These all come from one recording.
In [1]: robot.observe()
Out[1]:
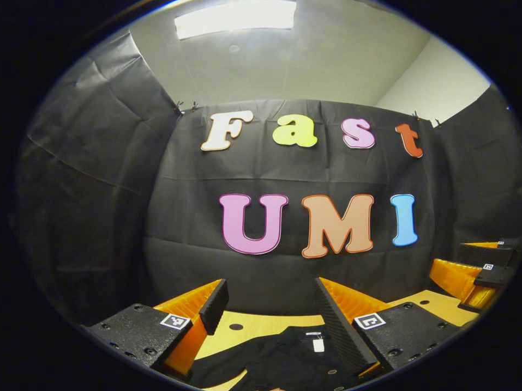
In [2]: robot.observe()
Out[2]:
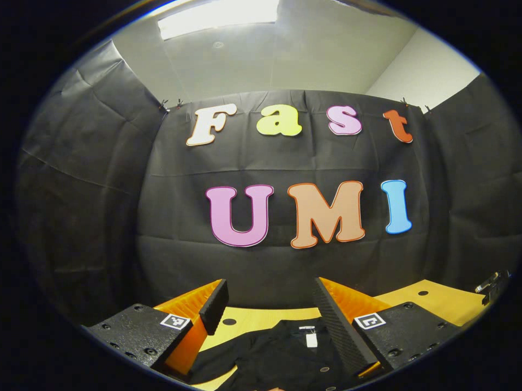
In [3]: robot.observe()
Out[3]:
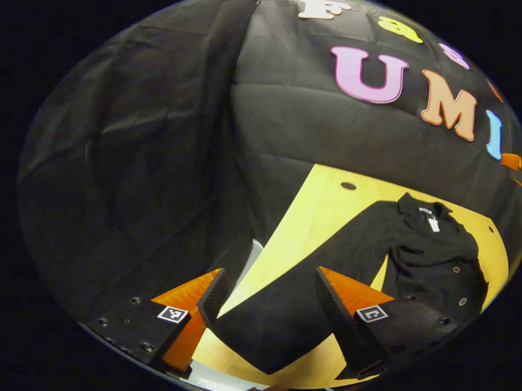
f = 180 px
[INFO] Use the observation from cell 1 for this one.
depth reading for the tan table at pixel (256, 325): 19 inches
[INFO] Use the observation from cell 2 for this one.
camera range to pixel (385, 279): 21 inches
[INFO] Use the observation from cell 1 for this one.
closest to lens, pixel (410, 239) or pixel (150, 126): pixel (410, 239)
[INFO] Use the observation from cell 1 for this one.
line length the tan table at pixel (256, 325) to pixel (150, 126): 47 inches
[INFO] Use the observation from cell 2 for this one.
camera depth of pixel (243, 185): 30 inches
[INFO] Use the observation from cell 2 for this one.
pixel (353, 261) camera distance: 23 inches
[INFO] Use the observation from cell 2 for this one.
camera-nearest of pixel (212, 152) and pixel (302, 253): pixel (302, 253)
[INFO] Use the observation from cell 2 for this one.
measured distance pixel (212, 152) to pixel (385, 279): 43 inches
